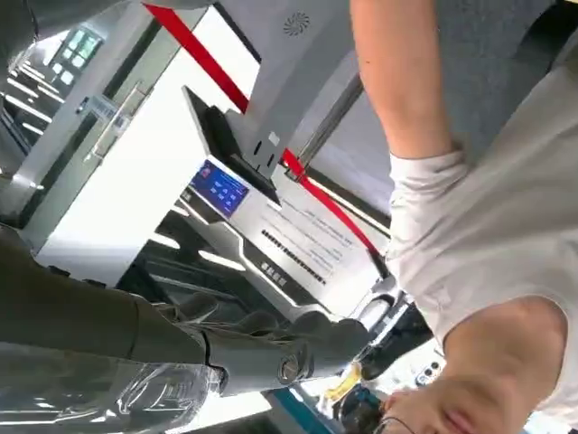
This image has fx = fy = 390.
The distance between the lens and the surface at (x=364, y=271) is 7.22 m.
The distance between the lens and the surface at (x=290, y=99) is 1.34 m.
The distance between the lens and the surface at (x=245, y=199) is 8.39 m.
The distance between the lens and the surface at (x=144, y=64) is 3.16 m.
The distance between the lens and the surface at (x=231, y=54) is 3.53 m.
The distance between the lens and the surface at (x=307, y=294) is 7.52 m.
